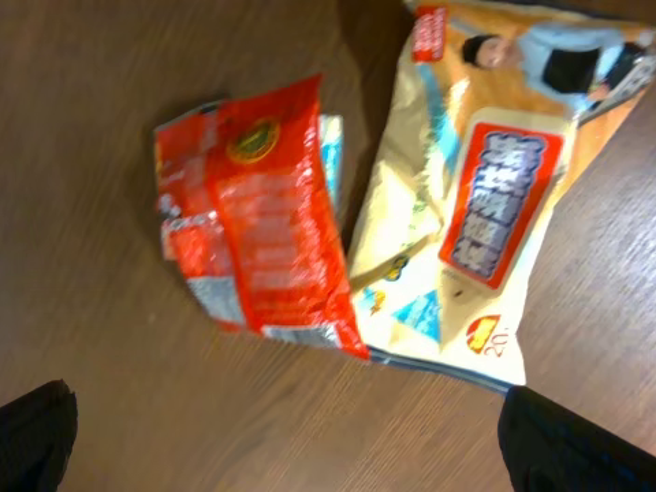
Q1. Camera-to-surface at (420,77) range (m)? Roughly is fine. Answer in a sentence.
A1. That's 0.25 meters.

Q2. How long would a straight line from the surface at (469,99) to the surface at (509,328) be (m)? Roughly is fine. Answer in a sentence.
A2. The distance is about 0.13 meters.

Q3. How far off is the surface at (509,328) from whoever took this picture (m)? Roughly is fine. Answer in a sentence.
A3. The depth is 0.27 meters.

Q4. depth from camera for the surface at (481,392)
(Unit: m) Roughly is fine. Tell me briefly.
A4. Roughly 0.31 meters.

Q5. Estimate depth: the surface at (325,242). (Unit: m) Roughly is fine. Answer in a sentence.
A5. I'd estimate 0.23 meters.

